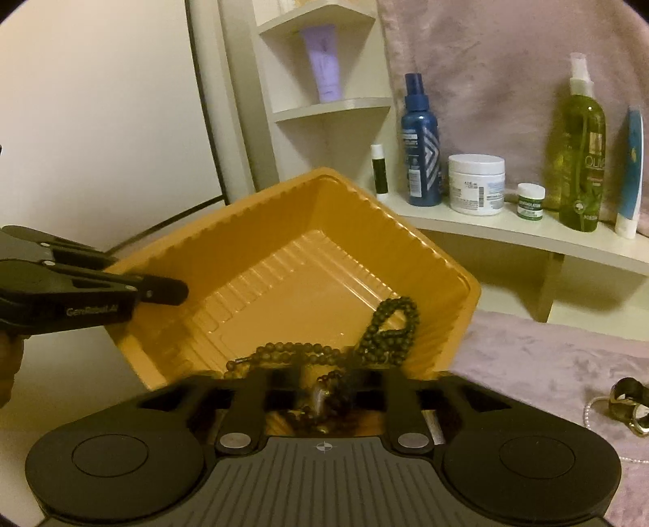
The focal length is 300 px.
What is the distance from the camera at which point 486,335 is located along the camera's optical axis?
260 mm

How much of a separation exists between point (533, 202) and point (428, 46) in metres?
0.208

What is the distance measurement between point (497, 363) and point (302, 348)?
17.3cm

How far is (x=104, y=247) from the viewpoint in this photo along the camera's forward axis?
15.25 inches

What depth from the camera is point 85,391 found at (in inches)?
15.44

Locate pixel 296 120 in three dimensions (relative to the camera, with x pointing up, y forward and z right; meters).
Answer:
(0.211, 0.365, -0.035)

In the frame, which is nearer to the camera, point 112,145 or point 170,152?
point 112,145

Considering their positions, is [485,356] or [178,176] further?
[178,176]

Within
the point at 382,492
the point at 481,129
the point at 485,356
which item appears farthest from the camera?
the point at 481,129

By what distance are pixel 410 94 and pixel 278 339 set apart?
0.280 m

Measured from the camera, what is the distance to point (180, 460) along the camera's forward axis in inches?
1.83

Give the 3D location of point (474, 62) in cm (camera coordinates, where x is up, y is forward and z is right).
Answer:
(23.2, 23.2, 16.4)

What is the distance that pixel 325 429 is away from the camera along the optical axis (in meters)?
0.189

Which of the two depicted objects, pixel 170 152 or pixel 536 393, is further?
pixel 170 152

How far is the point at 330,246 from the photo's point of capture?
1.072 feet

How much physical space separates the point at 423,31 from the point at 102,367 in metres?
0.692

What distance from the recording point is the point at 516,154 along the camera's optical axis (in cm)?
26.0

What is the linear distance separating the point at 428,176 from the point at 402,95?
10.9 cm

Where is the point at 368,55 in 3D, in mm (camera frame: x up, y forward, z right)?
(289, 311, 59)

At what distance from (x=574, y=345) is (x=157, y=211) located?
0.604 metres

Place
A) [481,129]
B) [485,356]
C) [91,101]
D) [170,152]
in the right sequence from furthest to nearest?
1. [170,152]
2. [91,101]
3. [481,129]
4. [485,356]

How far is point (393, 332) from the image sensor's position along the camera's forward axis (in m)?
0.270

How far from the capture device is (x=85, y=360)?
392mm
